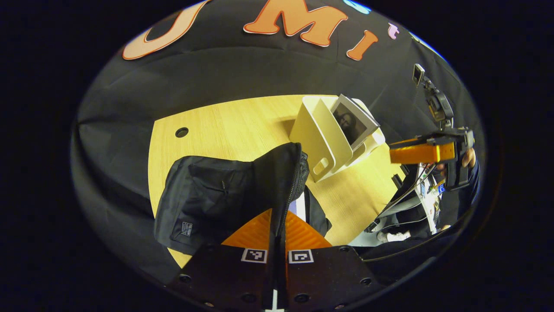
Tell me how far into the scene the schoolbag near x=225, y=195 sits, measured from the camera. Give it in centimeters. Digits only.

29.7

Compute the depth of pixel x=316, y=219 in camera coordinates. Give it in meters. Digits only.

0.287

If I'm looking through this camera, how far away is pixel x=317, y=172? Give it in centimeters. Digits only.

42.7

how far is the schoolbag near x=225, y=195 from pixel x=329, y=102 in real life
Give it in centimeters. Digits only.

45.6

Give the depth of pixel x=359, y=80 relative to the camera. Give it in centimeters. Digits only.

55.2

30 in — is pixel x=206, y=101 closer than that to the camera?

yes

